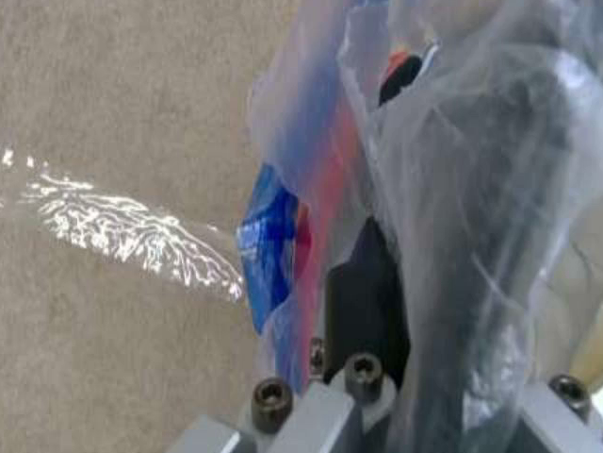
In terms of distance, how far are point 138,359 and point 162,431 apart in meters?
0.050

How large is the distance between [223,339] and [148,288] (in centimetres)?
7.1

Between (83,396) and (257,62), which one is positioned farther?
(257,62)

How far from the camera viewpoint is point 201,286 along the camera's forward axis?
40.7 cm

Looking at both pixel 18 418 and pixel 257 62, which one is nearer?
pixel 18 418

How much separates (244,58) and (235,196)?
99 millimetres

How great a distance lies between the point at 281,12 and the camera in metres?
0.452

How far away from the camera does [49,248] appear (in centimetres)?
39.4

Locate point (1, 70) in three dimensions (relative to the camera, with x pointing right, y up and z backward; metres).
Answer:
(-0.249, 0.097, -0.409)

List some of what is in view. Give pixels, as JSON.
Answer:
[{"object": "bag", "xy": [495, 105]}, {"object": "red wall", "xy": [328, 190]}]

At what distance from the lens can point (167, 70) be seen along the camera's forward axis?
42.8 centimetres

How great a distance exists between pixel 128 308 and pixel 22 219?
10.0cm

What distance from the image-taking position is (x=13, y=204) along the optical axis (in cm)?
39.5

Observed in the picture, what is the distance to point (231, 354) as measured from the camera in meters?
0.407

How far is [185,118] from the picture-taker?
42.3cm

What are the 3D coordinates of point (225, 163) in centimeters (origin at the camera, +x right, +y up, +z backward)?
(-6.7, 4.2, -42.1)

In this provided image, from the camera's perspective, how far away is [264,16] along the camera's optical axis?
44.8 centimetres

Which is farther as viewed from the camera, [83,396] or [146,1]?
[146,1]
